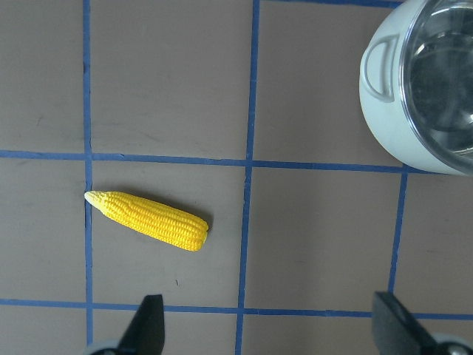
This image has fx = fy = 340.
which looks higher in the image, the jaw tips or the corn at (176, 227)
The corn at (176, 227).
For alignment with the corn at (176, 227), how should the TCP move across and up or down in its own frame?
10.1 centimetres left / 4.5 centimetres down.
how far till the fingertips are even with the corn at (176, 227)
32.0 centimetres.
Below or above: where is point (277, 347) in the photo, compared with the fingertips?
Below.
